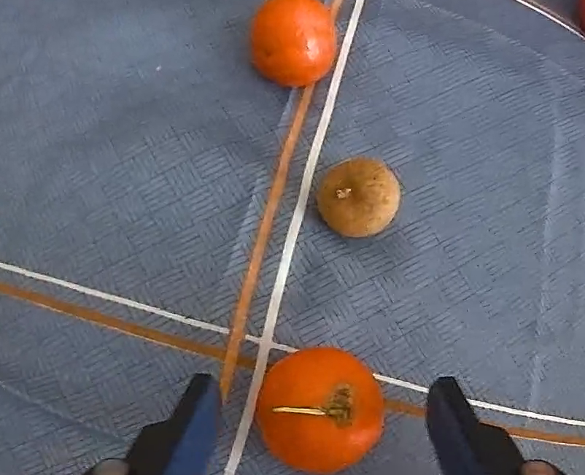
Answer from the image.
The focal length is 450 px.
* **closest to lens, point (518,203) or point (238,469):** point (238,469)
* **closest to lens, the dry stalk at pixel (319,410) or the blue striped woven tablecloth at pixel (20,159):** dry stalk
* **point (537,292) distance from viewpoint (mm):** 155
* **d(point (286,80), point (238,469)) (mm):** 136
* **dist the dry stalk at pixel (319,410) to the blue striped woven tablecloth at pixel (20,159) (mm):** 140
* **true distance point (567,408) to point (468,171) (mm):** 103
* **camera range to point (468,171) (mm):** 167
